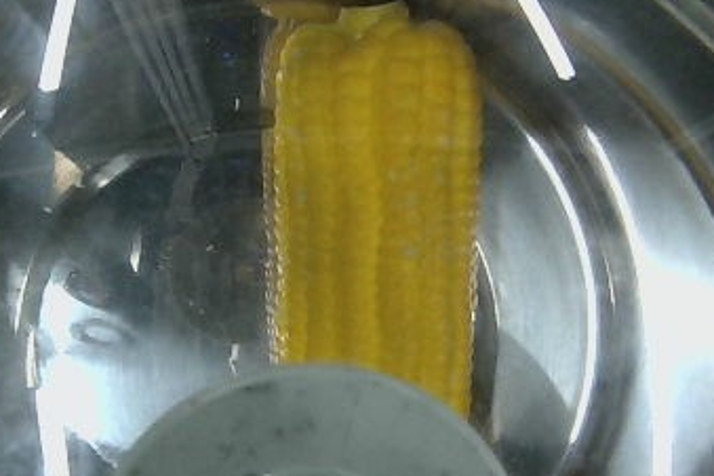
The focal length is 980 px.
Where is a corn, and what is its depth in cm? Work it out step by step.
Position in the image: (378, 100)
Endpoints: (268, 201), (476, 210)
Size in the image = sqrt((476 - 268)**2 + (210 - 201)**2) = 208 px
Real size ~ 4.6 cm
Depth = focal length * real size / size in the image = 980 * 4.6 / 208 = 21.7 cm
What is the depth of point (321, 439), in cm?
15.0
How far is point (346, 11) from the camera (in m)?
0.21
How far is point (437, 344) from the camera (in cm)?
21.7
